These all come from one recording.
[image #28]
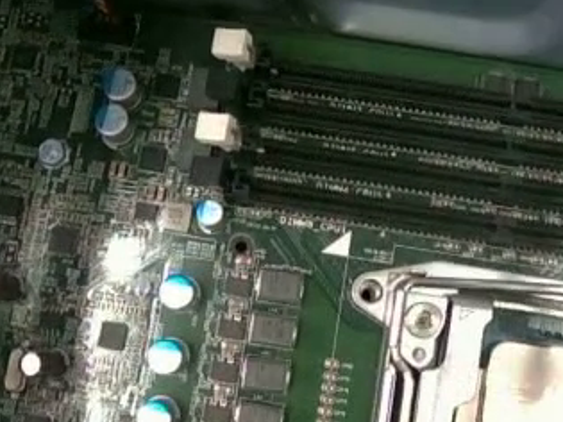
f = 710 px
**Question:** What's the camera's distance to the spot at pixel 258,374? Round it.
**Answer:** Roughly 16 centimetres.

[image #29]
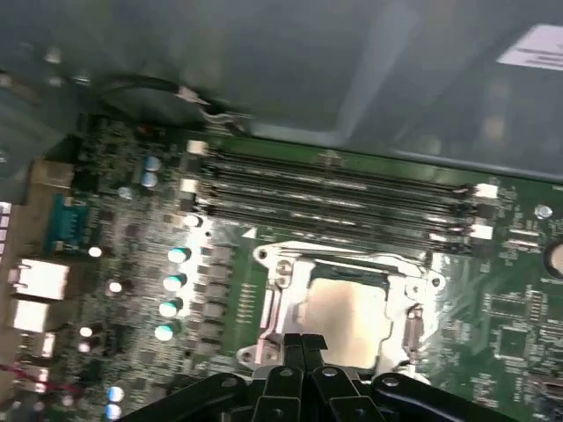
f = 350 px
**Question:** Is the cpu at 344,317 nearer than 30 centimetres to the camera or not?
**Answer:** Yes.

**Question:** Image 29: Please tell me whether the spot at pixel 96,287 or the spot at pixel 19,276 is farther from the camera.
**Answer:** The more distant is the spot at pixel 96,287.

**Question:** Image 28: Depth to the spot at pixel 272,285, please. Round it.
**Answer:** Its depth is about 16 centimetres.

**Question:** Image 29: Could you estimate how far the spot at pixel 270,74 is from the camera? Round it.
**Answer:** Depth: 13 centimetres.

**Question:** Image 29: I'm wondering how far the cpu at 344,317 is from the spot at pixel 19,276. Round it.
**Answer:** Around 16 centimetres.

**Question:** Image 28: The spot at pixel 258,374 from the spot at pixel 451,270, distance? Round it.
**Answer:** Around 5 centimetres.

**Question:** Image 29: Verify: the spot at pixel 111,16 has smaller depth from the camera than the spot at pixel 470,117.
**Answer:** Yes.

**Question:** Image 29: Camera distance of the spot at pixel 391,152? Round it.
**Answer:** About 19 centimetres.

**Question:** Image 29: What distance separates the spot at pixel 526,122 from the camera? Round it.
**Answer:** Looks like 13 centimetres.

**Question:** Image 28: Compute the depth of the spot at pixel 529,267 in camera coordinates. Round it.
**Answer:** Roughly 17 centimetres.

